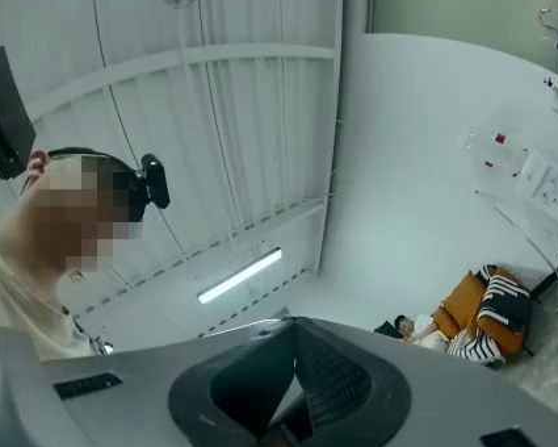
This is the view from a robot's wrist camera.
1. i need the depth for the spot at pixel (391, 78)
1.42m
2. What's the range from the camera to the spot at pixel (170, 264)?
2.12m
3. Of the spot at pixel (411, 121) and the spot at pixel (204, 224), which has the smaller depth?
the spot at pixel (411, 121)
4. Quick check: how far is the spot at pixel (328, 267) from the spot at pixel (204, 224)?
2.67m
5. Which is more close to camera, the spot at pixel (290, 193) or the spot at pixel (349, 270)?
the spot at pixel (290, 193)
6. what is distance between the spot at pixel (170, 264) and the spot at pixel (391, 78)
3.00m
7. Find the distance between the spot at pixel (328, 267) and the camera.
3.86m
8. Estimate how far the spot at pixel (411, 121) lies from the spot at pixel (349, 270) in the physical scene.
2.54m
